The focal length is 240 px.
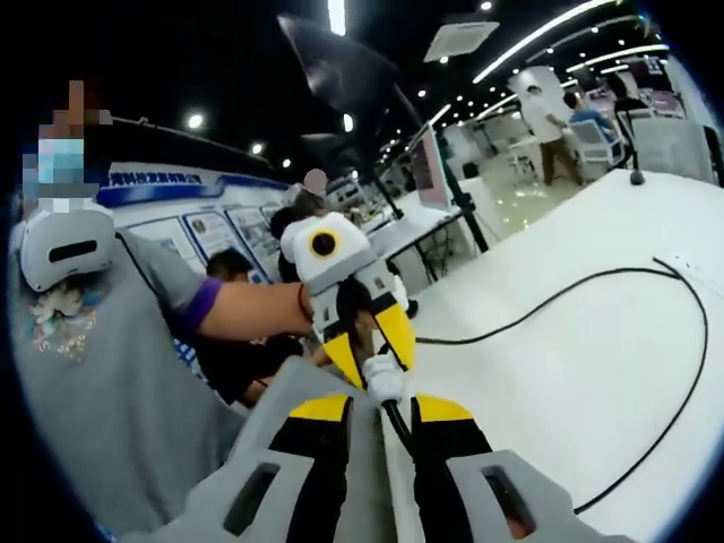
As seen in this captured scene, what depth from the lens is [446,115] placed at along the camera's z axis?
15.341 feet

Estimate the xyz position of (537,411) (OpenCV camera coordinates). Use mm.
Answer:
(193, 151, 202)

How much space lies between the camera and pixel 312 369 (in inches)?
14.17

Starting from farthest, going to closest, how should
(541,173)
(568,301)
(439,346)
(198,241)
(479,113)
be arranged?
(479,113) > (541,173) > (198,241) > (439,346) > (568,301)

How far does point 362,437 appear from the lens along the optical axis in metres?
0.305

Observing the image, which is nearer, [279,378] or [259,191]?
[279,378]

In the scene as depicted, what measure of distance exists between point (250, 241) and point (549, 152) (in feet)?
13.591

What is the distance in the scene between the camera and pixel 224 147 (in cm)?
208.8

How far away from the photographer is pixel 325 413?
8.4 centimetres

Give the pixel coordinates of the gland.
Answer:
(381, 378)

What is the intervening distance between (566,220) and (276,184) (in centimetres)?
446.8

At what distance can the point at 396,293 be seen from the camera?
22.1 centimetres

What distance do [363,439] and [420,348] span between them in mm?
204

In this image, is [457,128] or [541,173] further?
[457,128]

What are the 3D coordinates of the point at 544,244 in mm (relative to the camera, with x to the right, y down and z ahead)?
(418, -91, 471)

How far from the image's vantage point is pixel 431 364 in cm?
38.7

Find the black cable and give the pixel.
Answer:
(401,428)

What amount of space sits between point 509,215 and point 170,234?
12.489 feet

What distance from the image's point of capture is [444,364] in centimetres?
37.1
